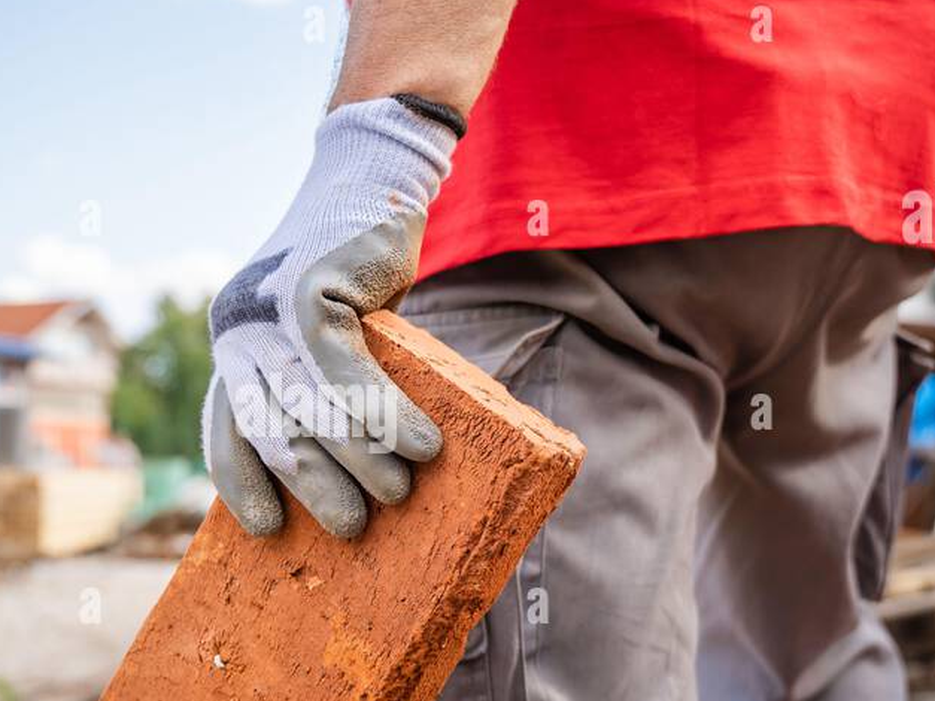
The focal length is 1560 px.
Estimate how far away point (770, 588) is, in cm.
90.5
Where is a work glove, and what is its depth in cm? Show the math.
Pixel: (315, 327)
Edge pixels: (276, 530), (388, 99)
Span in the image = √((388 − 276)² + (530 − 99)²) = 445 px
Actual span ≈ 19.0 cm
Depth = focal length × actual span / span in the image = 1560 × 19.0 / 445 = 66.6 cm
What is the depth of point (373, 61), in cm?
68.1
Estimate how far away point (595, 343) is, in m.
0.727
